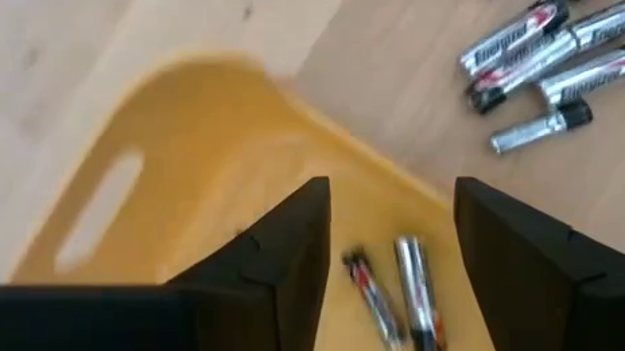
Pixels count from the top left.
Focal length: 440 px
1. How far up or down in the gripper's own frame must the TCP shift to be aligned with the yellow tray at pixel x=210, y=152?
Down 2.0 cm.
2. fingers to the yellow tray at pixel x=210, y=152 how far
Around 10.6 cm.
